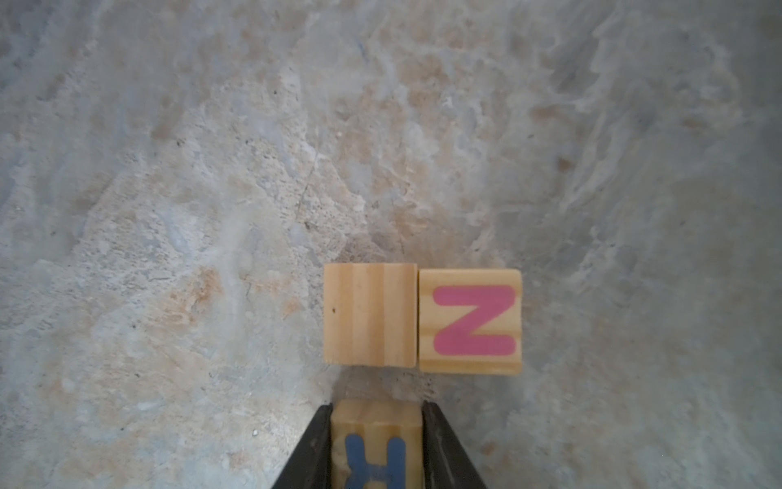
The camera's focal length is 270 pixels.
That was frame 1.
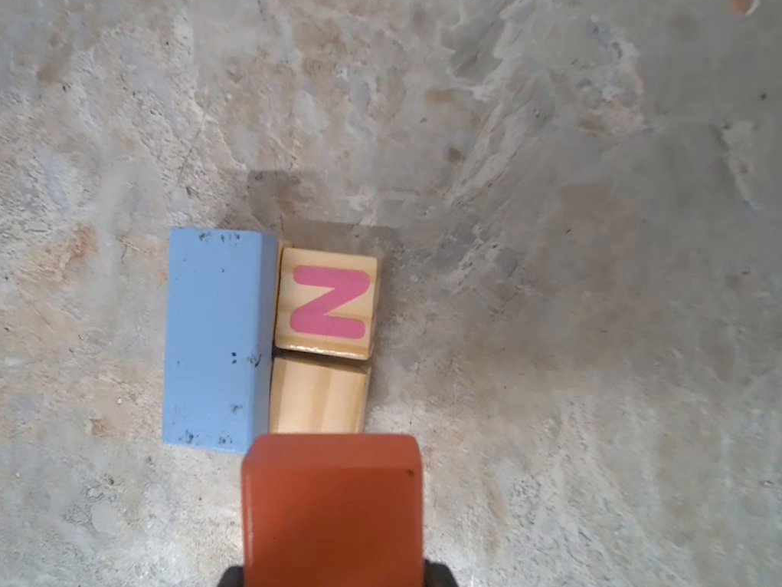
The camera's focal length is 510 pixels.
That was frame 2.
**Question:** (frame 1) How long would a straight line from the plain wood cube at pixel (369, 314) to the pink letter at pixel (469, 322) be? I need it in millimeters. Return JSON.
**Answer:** {"estimate_mm": 30}

